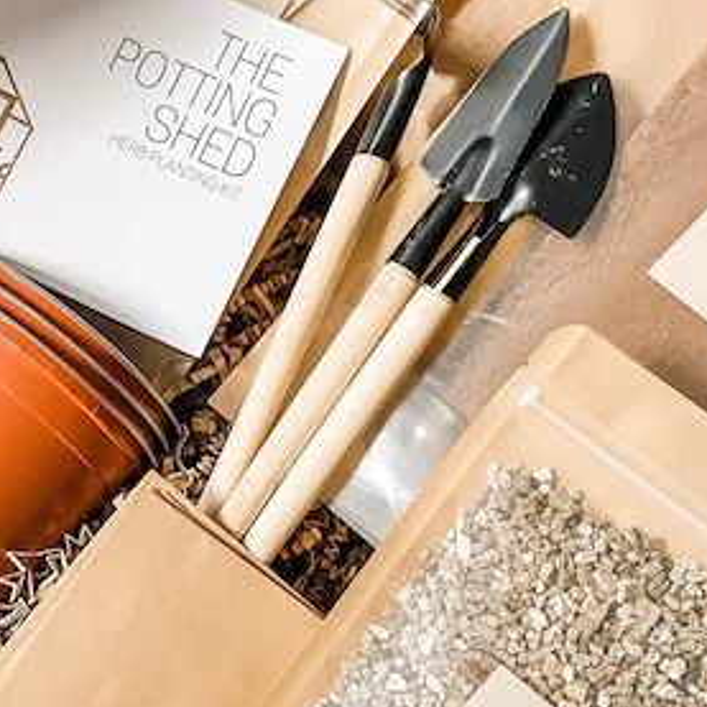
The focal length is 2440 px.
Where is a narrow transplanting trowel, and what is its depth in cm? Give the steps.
Pixel: (391, 289)
Edge pixels: (228, 529), (565, 14)
Size in pixels = sqrt((565 - 228)^2 + (529 - 14)^2) = 615 px
Physical size: about 19.0 cm
Distance from the camera = focal length * physical size / size in pixels = 2440 * 19.0 / 615 = 75.4 cm
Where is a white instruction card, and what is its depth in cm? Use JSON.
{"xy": [49, 98], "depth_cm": 77.1}
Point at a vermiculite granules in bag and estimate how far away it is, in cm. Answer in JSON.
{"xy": [419, 672], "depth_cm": 71.3}
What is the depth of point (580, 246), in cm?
74.8
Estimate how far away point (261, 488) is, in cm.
74.9
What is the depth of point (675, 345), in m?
0.731
